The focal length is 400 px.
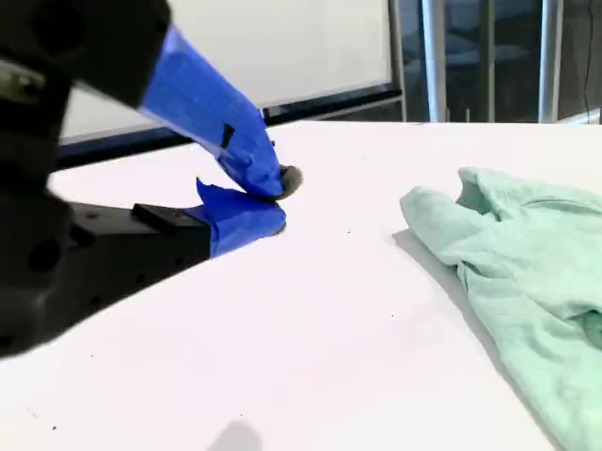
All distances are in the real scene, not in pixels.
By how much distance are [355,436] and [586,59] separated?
1963mm

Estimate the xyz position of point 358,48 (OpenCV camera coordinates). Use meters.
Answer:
(0.082, -0.416, 0.912)

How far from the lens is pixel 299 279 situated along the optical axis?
198 mm

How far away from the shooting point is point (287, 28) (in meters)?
0.827

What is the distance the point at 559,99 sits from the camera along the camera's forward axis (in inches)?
65.31

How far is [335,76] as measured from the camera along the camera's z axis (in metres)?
0.907

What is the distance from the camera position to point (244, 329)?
6.48 inches

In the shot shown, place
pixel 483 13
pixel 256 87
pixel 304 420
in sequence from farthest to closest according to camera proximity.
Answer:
1. pixel 483 13
2. pixel 256 87
3. pixel 304 420

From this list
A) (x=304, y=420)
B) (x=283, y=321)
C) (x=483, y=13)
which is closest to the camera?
(x=304, y=420)

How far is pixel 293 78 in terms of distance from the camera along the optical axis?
0.865 meters

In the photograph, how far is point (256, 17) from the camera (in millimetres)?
793

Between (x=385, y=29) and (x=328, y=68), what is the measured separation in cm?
16.9

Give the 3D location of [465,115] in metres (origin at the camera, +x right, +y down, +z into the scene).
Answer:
(0.553, -0.437, 1.581)

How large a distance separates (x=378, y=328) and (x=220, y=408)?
62mm

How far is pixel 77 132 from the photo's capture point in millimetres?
735

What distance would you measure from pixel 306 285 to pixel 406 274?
4.8cm

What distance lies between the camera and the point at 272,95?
0.854m

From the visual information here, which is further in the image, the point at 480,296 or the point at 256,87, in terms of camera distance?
the point at 256,87

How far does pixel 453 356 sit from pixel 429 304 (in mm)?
31

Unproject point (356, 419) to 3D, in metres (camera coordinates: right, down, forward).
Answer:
(0.010, 0.063, 0.117)

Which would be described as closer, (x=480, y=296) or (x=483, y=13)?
(x=480, y=296)

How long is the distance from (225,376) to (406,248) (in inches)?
4.54
